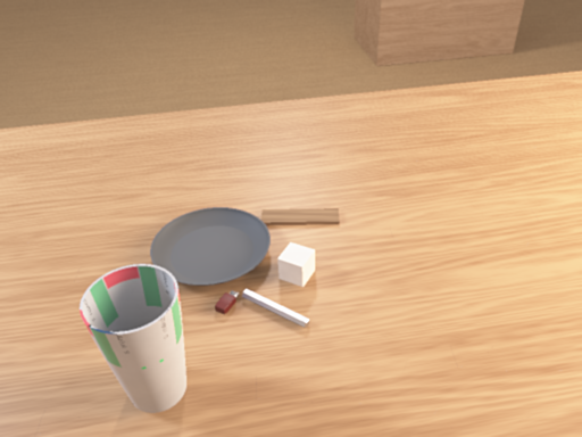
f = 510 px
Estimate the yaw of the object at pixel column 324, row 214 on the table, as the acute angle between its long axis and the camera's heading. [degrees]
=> 87
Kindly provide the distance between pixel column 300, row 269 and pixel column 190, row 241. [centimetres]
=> 14.6
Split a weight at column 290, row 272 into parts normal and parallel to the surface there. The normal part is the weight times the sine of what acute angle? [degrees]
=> 0
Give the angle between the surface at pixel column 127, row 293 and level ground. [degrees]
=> 85
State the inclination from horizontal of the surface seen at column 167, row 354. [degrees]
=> 84
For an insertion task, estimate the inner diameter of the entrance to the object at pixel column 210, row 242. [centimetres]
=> 12.6
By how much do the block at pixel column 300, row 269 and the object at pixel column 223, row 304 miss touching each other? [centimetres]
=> 4.7
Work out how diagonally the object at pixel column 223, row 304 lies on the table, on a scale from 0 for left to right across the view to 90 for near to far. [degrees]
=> 62
